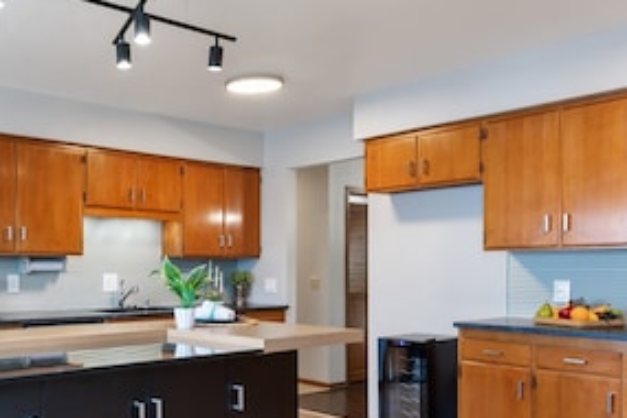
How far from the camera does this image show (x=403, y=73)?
4739 mm

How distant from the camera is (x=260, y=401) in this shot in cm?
277

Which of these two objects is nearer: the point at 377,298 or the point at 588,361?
the point at 588,361

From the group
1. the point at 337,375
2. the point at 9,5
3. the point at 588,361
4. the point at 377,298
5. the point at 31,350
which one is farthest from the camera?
the point at 337,375

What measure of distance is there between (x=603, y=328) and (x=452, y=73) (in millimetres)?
1872

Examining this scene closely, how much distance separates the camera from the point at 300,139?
623 centimetres

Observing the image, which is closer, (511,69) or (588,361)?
(588,361)

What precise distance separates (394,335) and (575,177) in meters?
1.67

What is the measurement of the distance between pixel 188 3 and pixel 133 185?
90.3 inches

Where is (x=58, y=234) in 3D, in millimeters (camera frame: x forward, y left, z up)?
(4646, 1926, -183)

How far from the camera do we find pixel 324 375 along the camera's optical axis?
6929 mm

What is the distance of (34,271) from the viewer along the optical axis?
472 centimetres

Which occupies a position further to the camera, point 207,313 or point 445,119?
point 445,119

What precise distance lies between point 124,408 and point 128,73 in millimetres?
2731

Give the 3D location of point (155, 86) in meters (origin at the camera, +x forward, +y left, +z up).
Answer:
(4.67, 1.16, 0.88)

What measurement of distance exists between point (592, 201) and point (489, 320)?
975 mm

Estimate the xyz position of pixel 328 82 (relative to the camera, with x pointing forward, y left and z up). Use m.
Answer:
(4.87, -0.07, 0.88)

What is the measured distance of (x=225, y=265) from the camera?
641cm

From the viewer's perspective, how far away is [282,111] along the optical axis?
18.6 ft

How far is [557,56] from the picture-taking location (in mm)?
4302

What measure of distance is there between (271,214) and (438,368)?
2.44 meters

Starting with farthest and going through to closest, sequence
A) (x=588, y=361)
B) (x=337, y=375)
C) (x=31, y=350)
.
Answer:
(x=337, y=375)
(x=588, y=361)
(x=31, y=350)

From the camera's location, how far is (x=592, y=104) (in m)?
4.19
